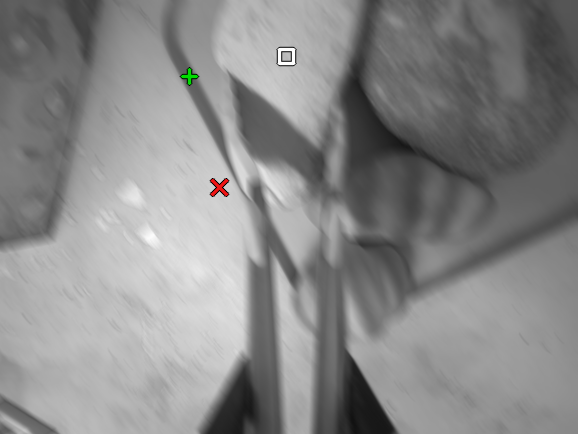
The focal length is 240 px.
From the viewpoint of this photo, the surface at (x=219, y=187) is 0.202 meters away.
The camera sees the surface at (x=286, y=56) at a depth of 0.125 meters.
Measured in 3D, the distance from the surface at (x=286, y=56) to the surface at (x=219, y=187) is 0.108 meters.
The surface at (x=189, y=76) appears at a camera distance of 0.187 meters.
